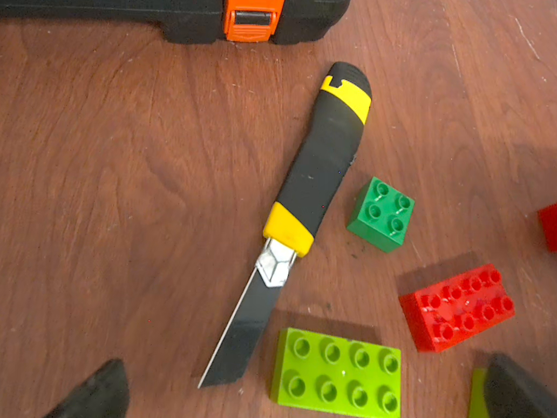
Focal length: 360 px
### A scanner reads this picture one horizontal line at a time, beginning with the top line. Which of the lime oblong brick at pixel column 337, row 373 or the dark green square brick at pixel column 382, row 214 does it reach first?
The dark green square brick

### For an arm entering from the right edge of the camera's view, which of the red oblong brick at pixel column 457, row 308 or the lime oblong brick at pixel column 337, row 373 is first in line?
The red oblong brick

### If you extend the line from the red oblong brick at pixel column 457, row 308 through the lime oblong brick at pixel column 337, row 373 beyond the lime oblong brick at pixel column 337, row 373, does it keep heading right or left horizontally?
Left

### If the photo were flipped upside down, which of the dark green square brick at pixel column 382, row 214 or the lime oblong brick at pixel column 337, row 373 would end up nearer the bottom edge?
The dark green square brick

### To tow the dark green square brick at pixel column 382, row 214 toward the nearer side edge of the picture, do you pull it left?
No

